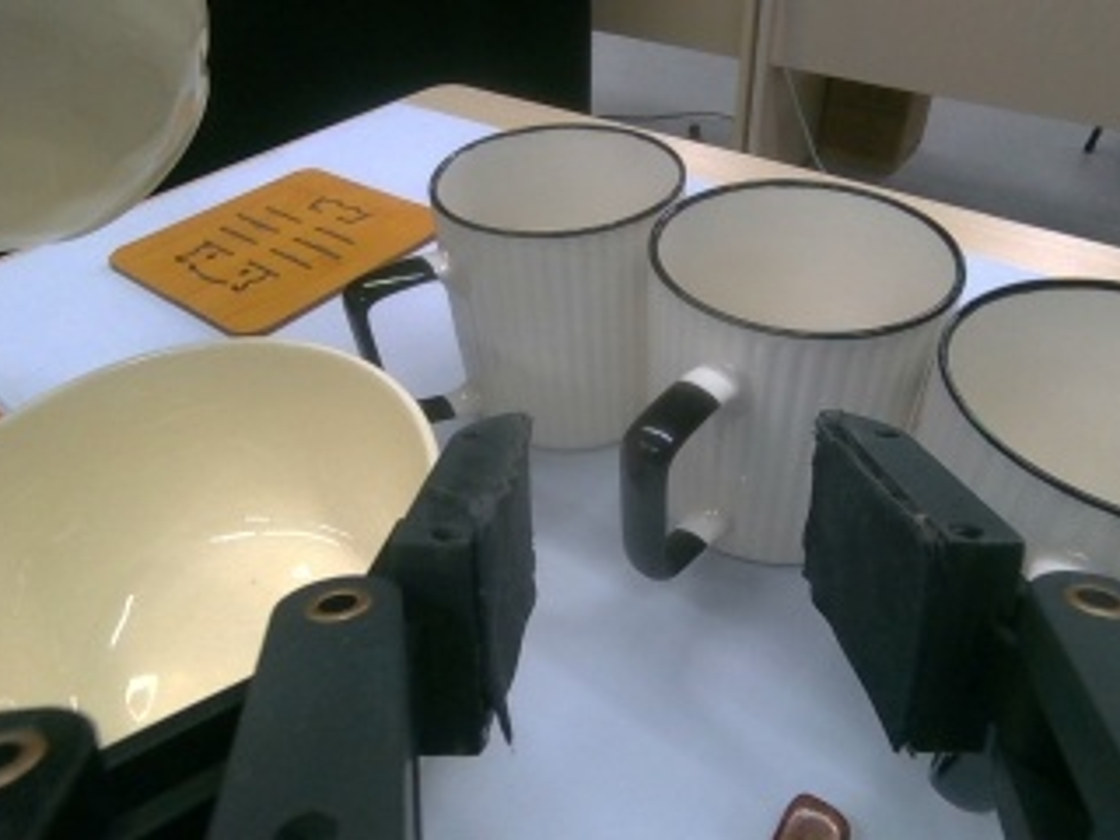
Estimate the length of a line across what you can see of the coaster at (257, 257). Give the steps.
Real size ≈ 14.1 cm
Opposite edges: (171, 300), (402, 199)
Size in pixels = √((402 − 171)² + (300 − 199)²) = 252 px
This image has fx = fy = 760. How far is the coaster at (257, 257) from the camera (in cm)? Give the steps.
Depth = focal length × real size ÷ size in pixels = 760 × 14.1 ÷ 252 = 42.5 cm
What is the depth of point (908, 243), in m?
0.229
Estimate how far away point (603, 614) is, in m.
0.239
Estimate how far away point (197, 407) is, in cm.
19.7
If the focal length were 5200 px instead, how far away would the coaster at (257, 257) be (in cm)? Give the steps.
Depth = focal length × real size ÷ size in pixels = 5200 × 14.1 ÷ 252 = 291.0 cm
